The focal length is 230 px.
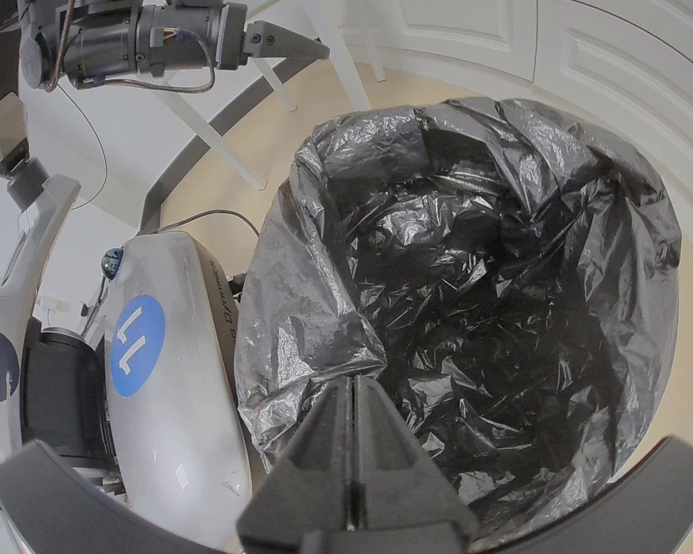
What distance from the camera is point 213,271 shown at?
0.805 feet

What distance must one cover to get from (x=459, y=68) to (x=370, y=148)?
1.822 feet

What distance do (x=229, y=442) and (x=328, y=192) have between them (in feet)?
0.593

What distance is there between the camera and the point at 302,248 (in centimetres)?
10.4

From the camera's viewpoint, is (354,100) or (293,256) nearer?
(293,256)

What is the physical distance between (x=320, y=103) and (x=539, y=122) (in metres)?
0.755

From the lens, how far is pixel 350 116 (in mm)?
108

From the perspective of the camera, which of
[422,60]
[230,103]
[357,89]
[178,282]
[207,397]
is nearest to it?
[207,397]

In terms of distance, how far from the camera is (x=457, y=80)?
414 millimetres

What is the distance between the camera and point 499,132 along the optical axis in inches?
3.43

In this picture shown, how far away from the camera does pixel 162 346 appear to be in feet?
0.501

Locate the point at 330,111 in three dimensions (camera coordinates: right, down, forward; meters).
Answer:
(-0.049, -0.493, 0.587)

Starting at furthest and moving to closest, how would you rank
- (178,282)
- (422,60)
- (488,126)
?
1. (422,60)
2. (178,282)
3. (488,126)

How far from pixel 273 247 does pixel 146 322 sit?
160 mm

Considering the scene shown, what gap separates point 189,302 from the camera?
7.31 inches

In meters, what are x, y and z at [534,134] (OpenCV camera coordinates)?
(0.093, -0.069, 0.081)

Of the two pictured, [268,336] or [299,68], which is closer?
[268,336]

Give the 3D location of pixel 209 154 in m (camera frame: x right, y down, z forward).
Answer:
(-0.611, -0.534, 0.843)

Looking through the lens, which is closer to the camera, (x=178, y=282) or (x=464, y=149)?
(x=464, y=149)

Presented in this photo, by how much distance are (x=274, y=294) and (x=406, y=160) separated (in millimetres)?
99

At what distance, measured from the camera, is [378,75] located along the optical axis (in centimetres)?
53.7

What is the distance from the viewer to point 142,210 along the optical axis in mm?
773

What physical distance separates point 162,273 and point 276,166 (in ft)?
1.629
